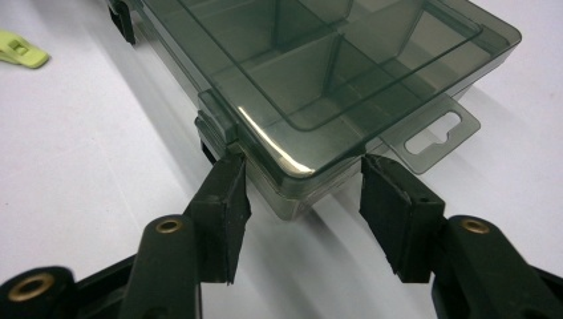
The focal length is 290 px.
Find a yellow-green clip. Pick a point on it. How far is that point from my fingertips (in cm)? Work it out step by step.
Where the fingertips would meet: pixel (303, 181), depth ≈ 11.2 cm
Yellow-green clip: pixel (20, 52), depth ≈ 16.0 cm
Forward = object depth − fingertip depth = 16.0 − 11.2 = 4.8 cm
Right of the fingertips ≈ -15.4 cm
Down from the fingertips ≈ -6.8 cm
Straight-line distance = √(forward² + right² + down²) = √(4.8² + (-15.4)² + (-6.8)²) = 17.5 cm
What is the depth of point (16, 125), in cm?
14.3
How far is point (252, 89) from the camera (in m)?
0.105
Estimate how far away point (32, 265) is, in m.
0.112
